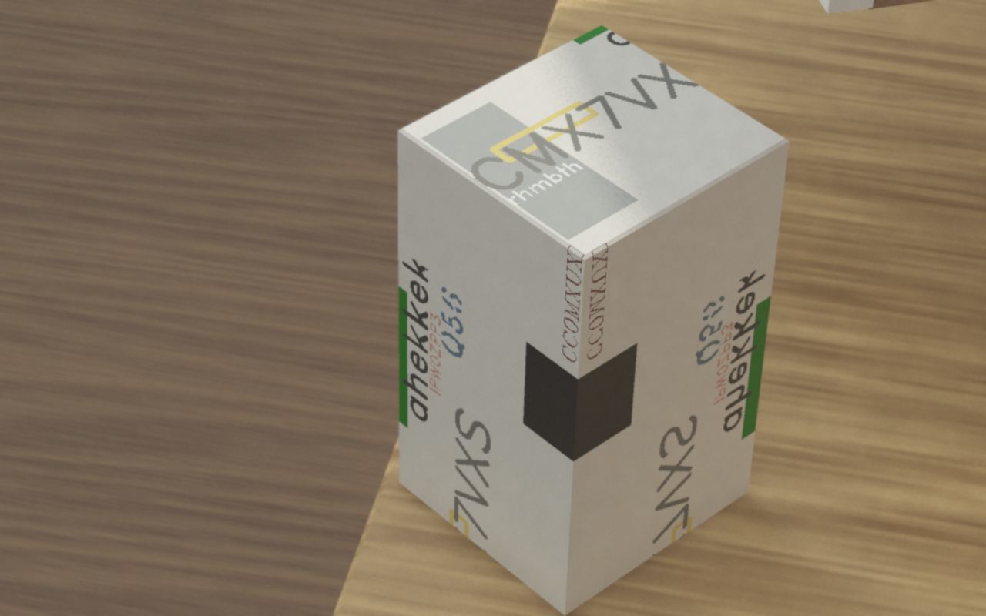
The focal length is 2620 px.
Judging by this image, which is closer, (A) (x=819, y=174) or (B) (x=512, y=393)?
(B) (x=512, y=393)

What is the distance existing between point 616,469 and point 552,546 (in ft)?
0.09

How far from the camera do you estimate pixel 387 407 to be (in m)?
1.86

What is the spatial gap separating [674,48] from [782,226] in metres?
0.10

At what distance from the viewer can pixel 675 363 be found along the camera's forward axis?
67.5 centimetres

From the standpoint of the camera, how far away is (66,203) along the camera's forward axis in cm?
203.0

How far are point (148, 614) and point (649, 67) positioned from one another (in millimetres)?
1092

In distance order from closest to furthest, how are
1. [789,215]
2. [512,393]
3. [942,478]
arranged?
[512,393]
[942,478]
[789,215]

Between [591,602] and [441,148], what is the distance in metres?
0.14

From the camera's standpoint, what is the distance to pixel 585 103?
66.8 centimetres

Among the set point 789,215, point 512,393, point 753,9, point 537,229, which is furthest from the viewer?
point 753,9

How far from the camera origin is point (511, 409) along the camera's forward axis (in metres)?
0.68

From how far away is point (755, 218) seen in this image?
2.185 feet

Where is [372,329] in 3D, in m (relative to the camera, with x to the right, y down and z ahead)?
(-0.088, 0.016, 1.925)

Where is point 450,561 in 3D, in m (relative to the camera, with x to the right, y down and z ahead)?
(-0.012, 0.069, 0.717)

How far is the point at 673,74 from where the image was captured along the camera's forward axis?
2.224ft

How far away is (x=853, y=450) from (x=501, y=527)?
113 mm

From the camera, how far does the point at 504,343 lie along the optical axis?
2.179 feet

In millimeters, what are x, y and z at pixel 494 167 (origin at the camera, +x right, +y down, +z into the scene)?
(0, -35, 647)

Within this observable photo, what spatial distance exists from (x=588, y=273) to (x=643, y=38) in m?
0.30

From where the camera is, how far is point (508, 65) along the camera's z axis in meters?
2.18

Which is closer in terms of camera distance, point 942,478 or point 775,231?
point 775,231

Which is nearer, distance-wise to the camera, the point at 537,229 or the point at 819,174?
the point at 537,229
